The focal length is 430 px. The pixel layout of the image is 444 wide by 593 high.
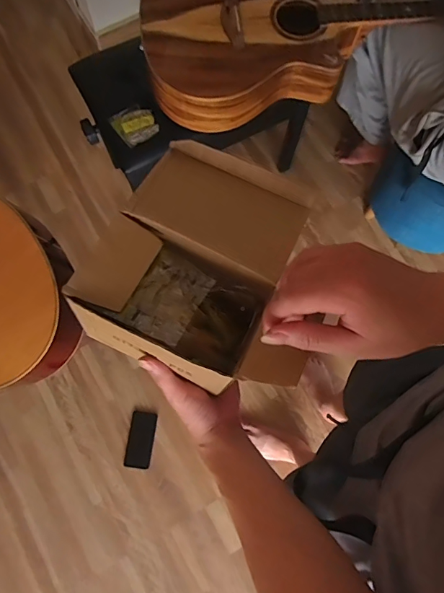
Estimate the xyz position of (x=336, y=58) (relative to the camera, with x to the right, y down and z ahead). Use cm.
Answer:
(26.9, -55.7, 101.0)

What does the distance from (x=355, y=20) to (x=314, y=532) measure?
111.9 centimetres

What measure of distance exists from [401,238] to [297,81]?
64.7 cm

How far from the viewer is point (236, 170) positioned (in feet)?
1.43

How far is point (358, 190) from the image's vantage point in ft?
5.49

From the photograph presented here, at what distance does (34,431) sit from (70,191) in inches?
34.55

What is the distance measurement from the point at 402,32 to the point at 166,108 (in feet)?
2.08

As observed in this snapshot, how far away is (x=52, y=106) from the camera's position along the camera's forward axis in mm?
1806

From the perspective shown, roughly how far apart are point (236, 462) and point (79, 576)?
1.19 m

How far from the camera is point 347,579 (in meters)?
0.38

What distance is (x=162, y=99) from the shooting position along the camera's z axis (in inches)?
40.51

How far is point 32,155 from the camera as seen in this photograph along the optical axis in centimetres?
173.3

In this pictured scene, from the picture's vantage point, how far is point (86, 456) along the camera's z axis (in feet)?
4.57

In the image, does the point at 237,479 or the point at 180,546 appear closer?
the point at 237,479

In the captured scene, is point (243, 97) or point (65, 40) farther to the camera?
point (65, 40)

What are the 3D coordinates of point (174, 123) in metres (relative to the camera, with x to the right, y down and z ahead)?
(-0.121, -0.436, 1.092)

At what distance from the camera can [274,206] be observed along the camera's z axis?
43.1 centimetres

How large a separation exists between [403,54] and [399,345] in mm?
1145

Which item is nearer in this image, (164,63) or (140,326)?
(140,326)

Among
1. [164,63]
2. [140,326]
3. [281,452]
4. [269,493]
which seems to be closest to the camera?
[140,326]

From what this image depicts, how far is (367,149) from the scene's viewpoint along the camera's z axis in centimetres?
152.4

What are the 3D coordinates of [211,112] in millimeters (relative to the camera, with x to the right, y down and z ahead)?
(-24, -430, 1008)

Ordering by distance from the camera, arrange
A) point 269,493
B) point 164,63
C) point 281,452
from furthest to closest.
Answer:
point 281,452 > point 164,63 > point 269,493
